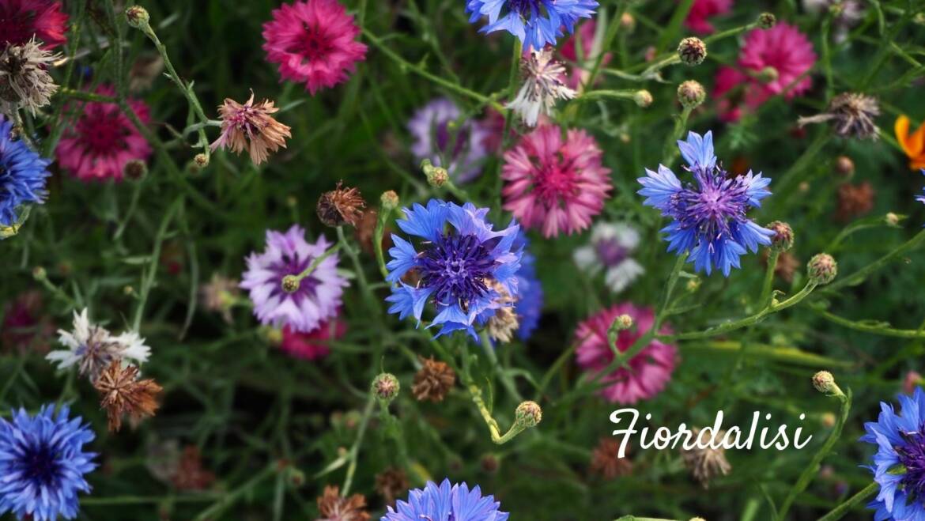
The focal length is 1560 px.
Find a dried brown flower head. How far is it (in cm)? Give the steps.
Pixel: (251, 129)
Edges: (219, 118), (285, 141)
Size in pixels = √((285 - 219)² + (141 - 118)²) = 70 px
Actual size ≈ 2.2 cm
Distance = focal length × actual size / size in pixels = 1560 × 2.2 / 70 = 49.0 cm
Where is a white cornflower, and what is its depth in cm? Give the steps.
Pixel: (540, 86)
Edges: (528, 125), (551, 48)
Size in pixels = √((551 - 528)² + (125 - 48)²) = 80 px
Actual size ≈ 2.7 cm
Distance = focal length × actual size / size in pixels = 1560 × 2.7 / 80 = 52.6 cm
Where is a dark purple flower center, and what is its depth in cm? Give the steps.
Pixel: (457, 269)
Edges: (425, 286), (496, 240)
Size in pixels = √((496 - 425)² + (286 - 240)²) = 85 px
Actual size ≈ 2.7 cm
Distance = focal length × actual size / size in pixels = 1560 × 2.7 / 85 = 49.6 cm
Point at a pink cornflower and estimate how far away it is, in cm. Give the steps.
Pixel: (555, 180)
Edges: (515, 146), (596, 215)
Size in pixels = √((596 - 515)² + (215 - 146)²) = 106 px
Actual size ≈ 3.8 cm
Distance = focal length × actual size / size in pixels = 1560 × 3.8 / 106 = 55.9 cm
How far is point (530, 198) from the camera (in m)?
0.559
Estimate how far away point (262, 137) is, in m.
0.498
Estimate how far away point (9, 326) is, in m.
0.625
